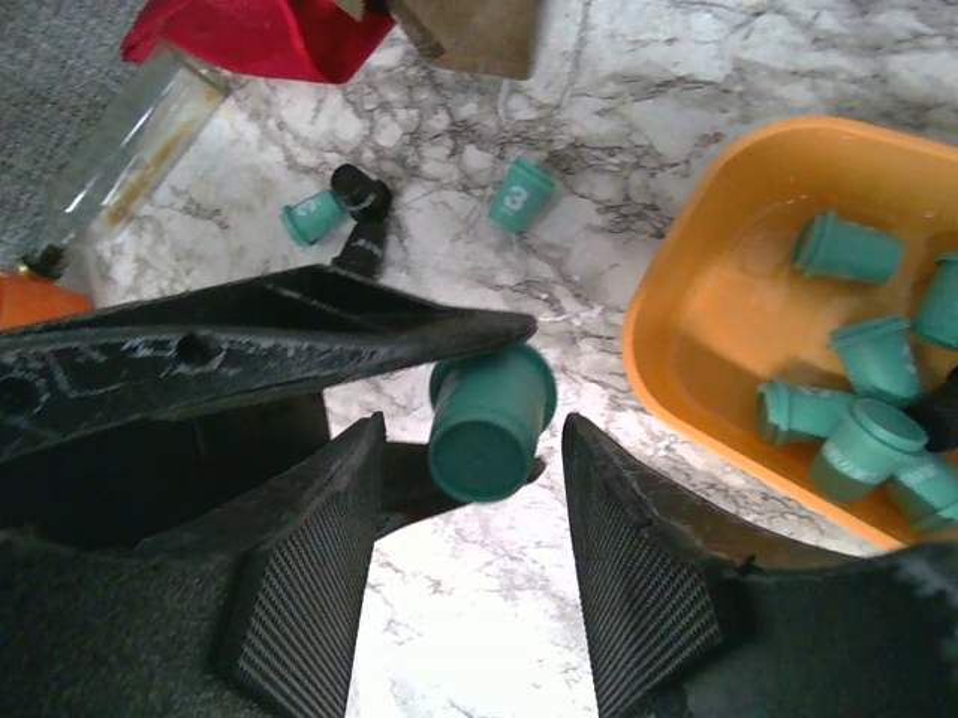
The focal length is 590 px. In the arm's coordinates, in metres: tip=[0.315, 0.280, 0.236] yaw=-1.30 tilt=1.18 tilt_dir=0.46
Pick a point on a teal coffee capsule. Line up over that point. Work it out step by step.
Teal coffee capsule: at (493, 422)
Where the gripper would land: (459, 433)
Gap right in the image ≈ 0.015 m
Gap up in the image ≈ 0.000 m
Image right, in the arm's axes = (cos(yaw), sin(yaw)) = (cos(-1.30), sin(-1.30)) = (0.267, -0.964)
Image up, in the arm's axes = (-sin(yaw), cos(yaw)) = (0.964, 0.267)
Move = gap right × image right + gap up × image up = 0.015 × (0.267, -0.964) + 0.000 × (0.964, 0.267) = (0.004, -0.014) m
Goal = tip + move = (0.315, 0.280) + (0.004, -0.014) = (0.319, 0.266) m
Distance to move = √(0.004² + (-0.014)²) = 0.015 m
Lined up already (within 0.02 m)? 0.015 < 0.02, so yes
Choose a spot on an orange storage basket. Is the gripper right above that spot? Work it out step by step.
Orange storage basket: at (704, 335)
Where the gripper would land: (459, 433)
Gap right in the image ≈ 0.050 m
Gap up in the image ≈ 0.079 m
Image right, in the arm's axes = (cos(yaw), sin(yaw)) = (cos(-1.30), sin(-1.30)) = (0.267, -0.964)
Image up, in the arm's axes = (-sin(yaw), cos(yaw)) = (0.964, 0.267)
Move = gap right × image right + gap up × image up = 0.050 × (0.267, -0.964) + 0.079 × (0.964, 0.267) = (0.090, -0.027) m
Goal = tip + move = (0.315, 0.280) + (0.090, -0.027) = (0.405, 0.253) m
Distance to move = √(0.090² + (-0.027)²) = 0.094 m
Lined up (within 0.02 m)? 0.094 ≥ 0.02, so no
